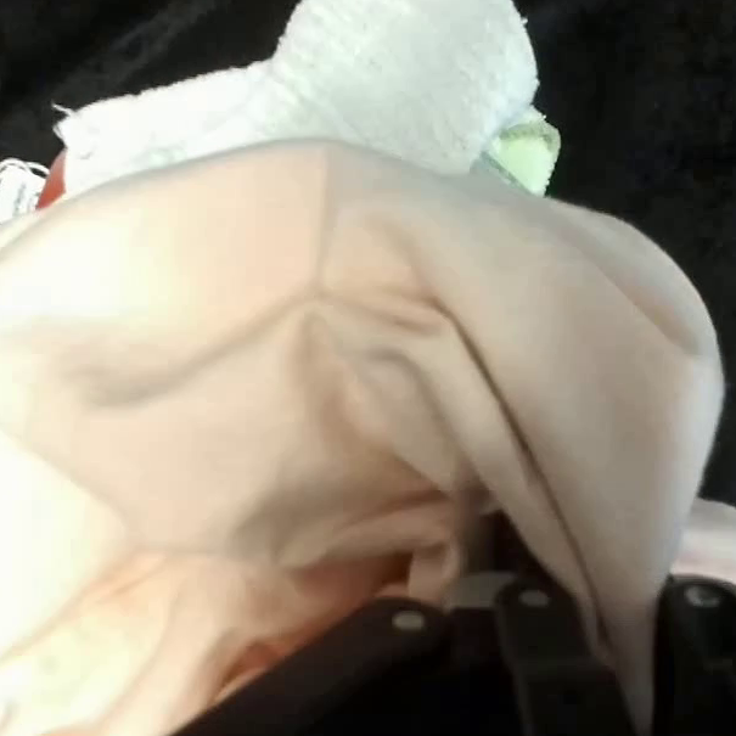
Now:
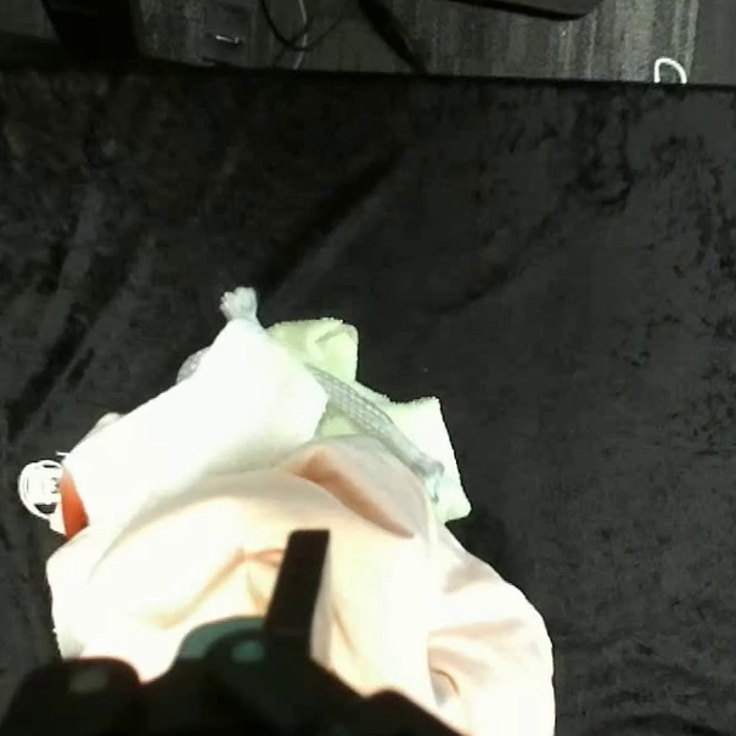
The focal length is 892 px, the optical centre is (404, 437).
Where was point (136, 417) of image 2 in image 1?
[203, 88]
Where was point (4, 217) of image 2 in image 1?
out of view
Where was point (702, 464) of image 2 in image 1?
out of view
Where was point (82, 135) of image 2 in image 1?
out of view
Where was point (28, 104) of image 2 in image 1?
out of view
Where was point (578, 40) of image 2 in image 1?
out of view
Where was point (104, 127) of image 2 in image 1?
out of view
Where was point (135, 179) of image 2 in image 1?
out of view
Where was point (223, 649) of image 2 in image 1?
on the gripper
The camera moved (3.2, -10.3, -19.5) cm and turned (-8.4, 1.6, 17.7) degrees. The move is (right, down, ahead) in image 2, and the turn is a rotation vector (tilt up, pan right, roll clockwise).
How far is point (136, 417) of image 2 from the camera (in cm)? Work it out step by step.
Same point in image 1: (203, 88)
Lens distortion: small
Corrected for the turn = (203, 88) rotated by (8.4, -1.6, -17.7) degrees = (37, 16)
Parallax in y = 16 - 417 = -401 px
Pixels from centre = 16 - 437 = -421 px
Depth = (focal length * move down - pixels from centre * move ahead) / parallax = (892 * (-10.3) - (-421) * (-19.5)) / (-401) = (-9187.6 - 8209.5) / (-401) = -17397.1 / (-401) = 43.4 cm
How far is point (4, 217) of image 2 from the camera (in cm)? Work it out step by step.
Same point in image 1: out of view, so can't triangulate
Estimated depth ~ 45.1 cm
